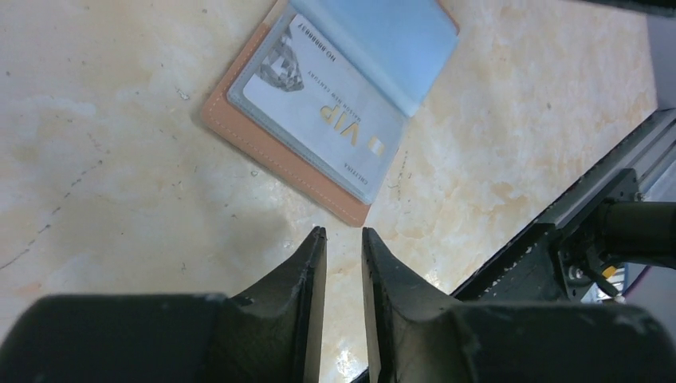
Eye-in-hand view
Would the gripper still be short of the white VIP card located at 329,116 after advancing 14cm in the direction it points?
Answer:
no
